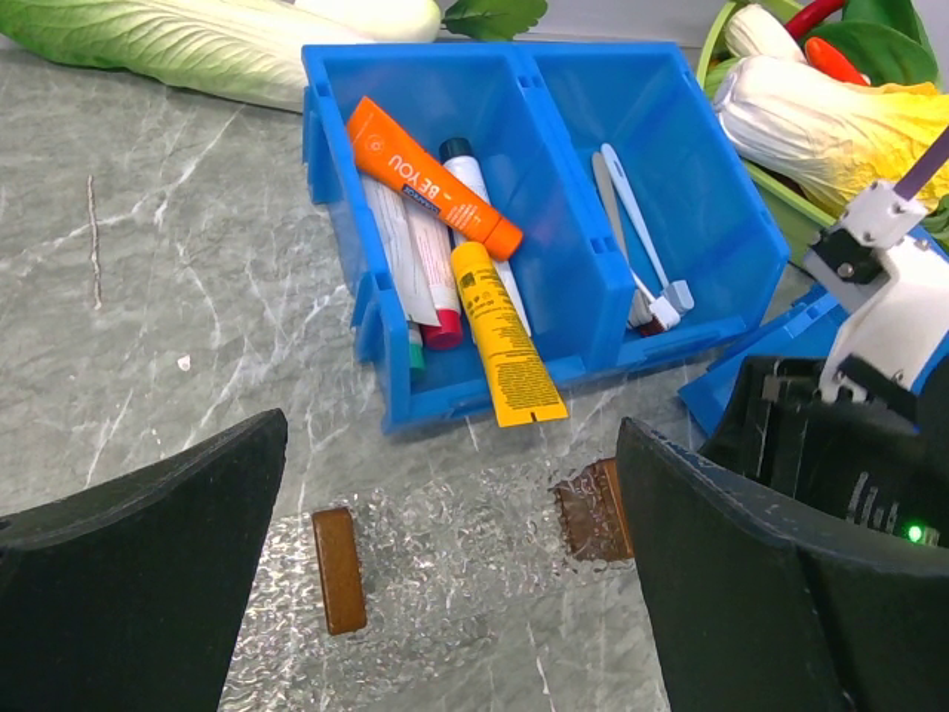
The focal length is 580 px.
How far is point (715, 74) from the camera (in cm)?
52.7
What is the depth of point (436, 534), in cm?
38.6
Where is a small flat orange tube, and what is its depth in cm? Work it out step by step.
Position in the image: (435, 175)
Edge pixels: (349, 120), (507, 259)
Size in pixels = sqrt((507 - 349)**2 + (259 - 120)**2) = 210 px
True size ~ 15.0 cm
Distance from the camera = focal length * true size / size in pixels = 580 * 15.0 / 210 = 41.4 cm
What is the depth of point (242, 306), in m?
0.41
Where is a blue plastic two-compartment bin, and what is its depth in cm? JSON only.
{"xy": [430, 402], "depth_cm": 36.0}
